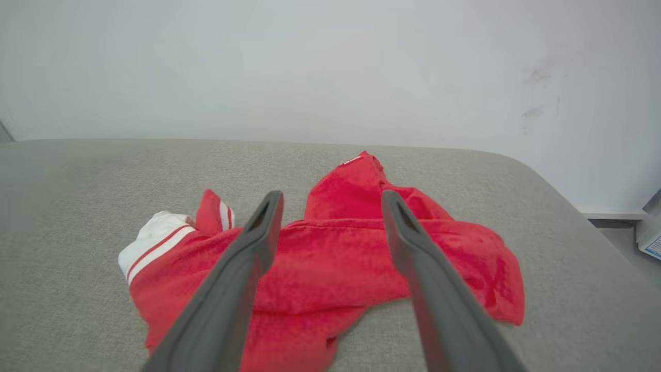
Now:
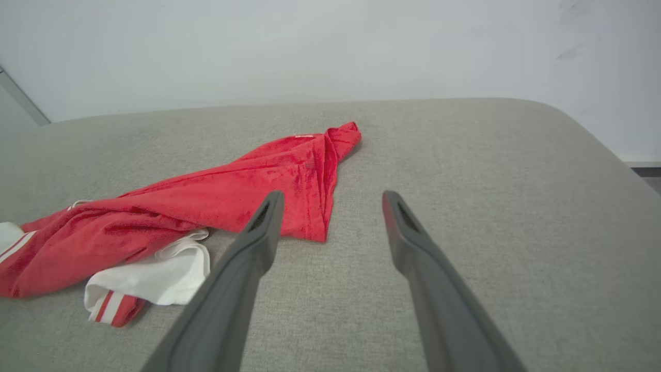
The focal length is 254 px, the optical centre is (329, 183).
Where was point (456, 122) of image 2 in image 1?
[429, 172]
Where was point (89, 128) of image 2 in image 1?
[51, 151]
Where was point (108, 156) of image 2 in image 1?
[65, 185]
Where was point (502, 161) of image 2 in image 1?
[472, 214]
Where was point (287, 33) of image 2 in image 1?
[272, 75]
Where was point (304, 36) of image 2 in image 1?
[288, 79]
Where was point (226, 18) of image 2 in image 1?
[213, 55]
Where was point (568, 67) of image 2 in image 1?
[532, 124]
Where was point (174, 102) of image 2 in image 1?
[151, 130]
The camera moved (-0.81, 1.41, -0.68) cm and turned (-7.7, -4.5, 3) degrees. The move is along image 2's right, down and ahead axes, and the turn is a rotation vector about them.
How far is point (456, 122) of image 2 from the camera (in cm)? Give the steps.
Same point in image 1: (429, 172)
Lens distortion: small
Without the rotation = (429, 172) rotated by (7.7, 4.5, -3) degrees = (453, 130)
Disparity in y = 130 - 122 = 8 px, too small to triangulate
Estimated depth ≈ 37.1 cm
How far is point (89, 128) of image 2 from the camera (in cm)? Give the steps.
Same point in image 1: (51, 151)
Lens distortion: too large to triangulate
Estimated depth ≈ 46.3 cm
